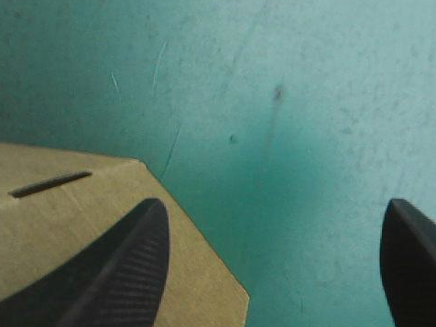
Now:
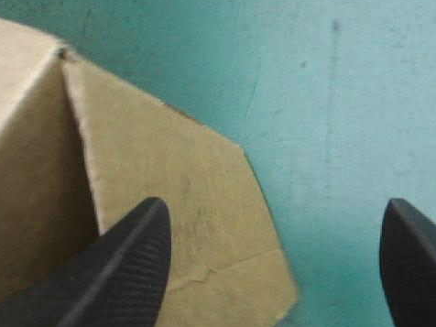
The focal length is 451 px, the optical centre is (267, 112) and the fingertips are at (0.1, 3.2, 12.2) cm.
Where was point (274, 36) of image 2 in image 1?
[201, 94]
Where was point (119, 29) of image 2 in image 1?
out of view
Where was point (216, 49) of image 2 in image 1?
[125, 99]
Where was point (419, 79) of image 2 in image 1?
[363, 176]
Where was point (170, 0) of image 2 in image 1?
[68, 20]
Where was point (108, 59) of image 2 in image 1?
out of view
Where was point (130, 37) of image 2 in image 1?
[9, 65]
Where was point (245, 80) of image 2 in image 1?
[157, 147]
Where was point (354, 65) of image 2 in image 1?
[292, 149]
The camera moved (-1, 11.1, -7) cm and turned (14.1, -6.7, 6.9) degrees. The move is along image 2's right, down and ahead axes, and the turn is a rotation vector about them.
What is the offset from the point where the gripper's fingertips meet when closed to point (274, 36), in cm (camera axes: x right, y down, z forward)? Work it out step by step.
Match in image 1: (201, 94)
Lens distortion: small
Corrected for the turn = (201, 94) rotated by (-14.1, 6.7, -6.9) degrees = (259, 211)
Parallax in y = 211 - 36 = 175 px
Pixels from centre = 211 - 112 = 99 px
Depth = (focal length * move down - pixels from centre * move ahead) / parallax = (451 * 11.1 - 99 * (-7)) / 175 = (5006.1 - (-693)) / 175 = 5699.1 / 175 = 32.6 cm
Right of the camera = (x - centre x) * depth / focal length = (274 - 267) * 32.6 / 451 = 0.5 cm
Down from the camera = (y - centre y) * depth / focal length = (36 - 112) * 32.6 / 451 = -5.5 cm
From the fingertips = (right, down, depth) - fingertips = (0.5, -5.5, 32.6) - (0.1, 3.2, 12.2) = (0.4, -8.7, 20.4) cm
Is that point where the fingertips would close? no
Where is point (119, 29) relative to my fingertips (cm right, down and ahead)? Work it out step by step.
Match in image 1: out of view, so can't triangulate
Depth ~ 34.2 cm
Right of the camera ~ -11.1 cm
Down from the camera ~ -6.2 cm
From the fingertips = (right, down, depth) - fingertips = (-11.1, -6.2, 34.2) - (0.1, 3.2, 12.2) = (-11.2, -9.4, 22.0) cm
Is that point where the fingertips would close? no
